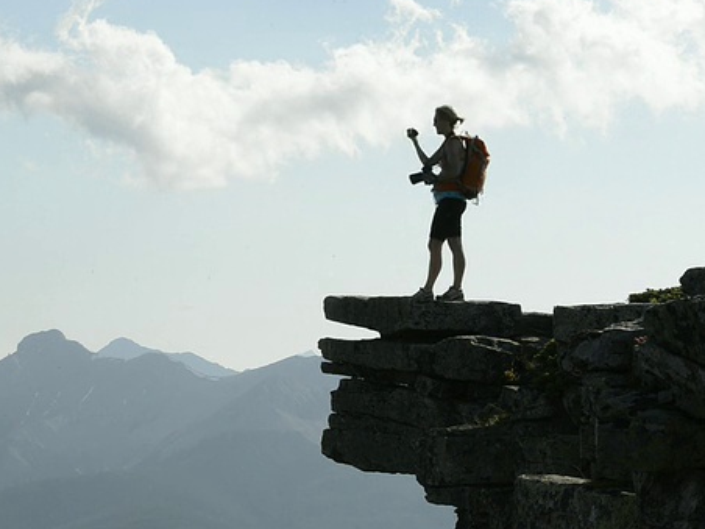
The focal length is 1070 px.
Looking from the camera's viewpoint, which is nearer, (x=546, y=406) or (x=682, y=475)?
(x=682, y=475)

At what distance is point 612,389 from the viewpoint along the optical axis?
35.3 ft

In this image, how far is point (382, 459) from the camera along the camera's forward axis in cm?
2197

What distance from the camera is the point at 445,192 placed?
20949 mm

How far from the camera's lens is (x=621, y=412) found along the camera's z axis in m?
10.3

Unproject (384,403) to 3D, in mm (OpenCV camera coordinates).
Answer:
(665, 2875, 22220)

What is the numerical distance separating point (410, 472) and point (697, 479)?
12265 millimetres

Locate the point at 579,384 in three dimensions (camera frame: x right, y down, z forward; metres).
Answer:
(3.29, 1.74, 15.57)

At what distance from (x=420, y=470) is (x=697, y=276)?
17.6 ft

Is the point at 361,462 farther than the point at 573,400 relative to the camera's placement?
Yes

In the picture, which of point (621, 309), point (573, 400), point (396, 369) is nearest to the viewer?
point (573, 400)

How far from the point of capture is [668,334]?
9.82m

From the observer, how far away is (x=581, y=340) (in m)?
12.1

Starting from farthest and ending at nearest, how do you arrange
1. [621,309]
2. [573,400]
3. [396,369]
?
[396,369]
[621,309]
[573,400]

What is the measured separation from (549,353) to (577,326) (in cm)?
68

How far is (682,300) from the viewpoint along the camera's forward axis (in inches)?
383

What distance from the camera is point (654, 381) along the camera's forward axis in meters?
10.4

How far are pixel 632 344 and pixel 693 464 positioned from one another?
6.01 ft

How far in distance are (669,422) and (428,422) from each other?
421 inches

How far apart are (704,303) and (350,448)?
1468 cm

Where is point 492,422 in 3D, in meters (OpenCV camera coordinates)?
(2.20, 2.48, 16.87)

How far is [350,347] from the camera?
77.5ft

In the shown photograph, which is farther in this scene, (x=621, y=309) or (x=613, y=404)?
(x=621, y=309)
